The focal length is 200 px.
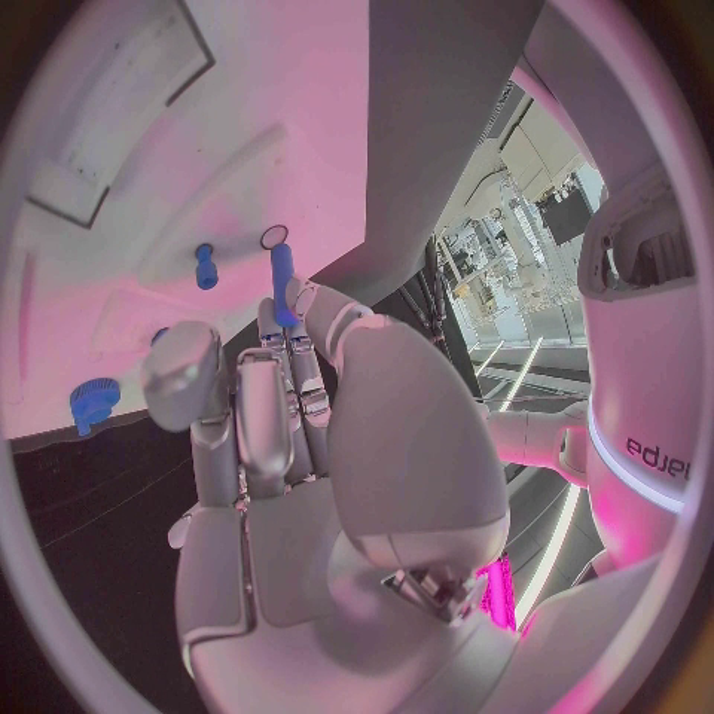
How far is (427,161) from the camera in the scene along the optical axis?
0.496 ft

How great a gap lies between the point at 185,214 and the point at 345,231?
0.488 ft

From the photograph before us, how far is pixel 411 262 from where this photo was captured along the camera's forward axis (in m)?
0.45

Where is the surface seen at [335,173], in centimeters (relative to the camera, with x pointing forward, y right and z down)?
(11.7, -1.0, -10.1)

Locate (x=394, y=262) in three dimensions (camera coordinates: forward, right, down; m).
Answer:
(0.378, 0.088, -0.148)

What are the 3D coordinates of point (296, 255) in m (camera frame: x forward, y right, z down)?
(0.171, -0.049, -0.073)

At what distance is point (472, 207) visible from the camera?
2.00 m

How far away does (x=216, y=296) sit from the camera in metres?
0.15

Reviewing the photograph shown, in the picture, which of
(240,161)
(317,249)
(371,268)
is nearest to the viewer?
(240,161)

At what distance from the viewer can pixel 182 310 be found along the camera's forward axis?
12.7cm

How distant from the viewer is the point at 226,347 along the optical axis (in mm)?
246

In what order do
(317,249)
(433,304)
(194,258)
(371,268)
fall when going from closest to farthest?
(194,258), (317,249), (371,268), (433,304)

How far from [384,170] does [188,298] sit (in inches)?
6.98

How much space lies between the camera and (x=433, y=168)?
0.17 metres

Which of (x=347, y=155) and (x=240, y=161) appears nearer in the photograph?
(x=240, y=161)

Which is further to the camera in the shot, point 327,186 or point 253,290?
point 253,290

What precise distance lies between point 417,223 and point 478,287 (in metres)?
3.29

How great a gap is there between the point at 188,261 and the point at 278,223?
65mm

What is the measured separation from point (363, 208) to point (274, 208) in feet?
0.31

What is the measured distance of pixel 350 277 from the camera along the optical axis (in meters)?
0.31

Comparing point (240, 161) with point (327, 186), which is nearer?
point (240, 161)

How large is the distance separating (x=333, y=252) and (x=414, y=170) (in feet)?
0.36

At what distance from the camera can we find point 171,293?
0.11 meters
